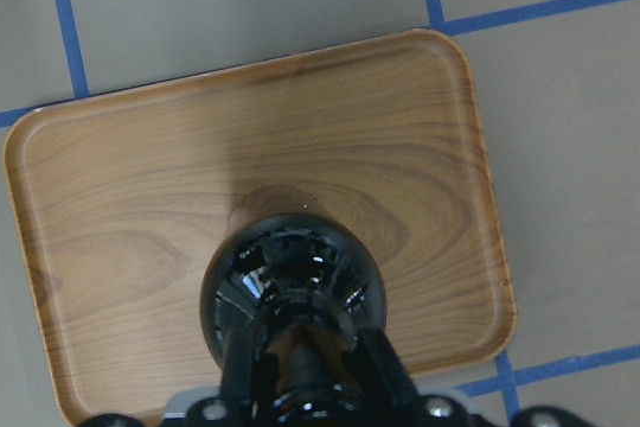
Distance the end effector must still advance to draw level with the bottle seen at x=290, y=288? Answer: 2.6 centimetres in the pointing direction.
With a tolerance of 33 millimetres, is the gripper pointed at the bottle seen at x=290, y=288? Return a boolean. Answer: true
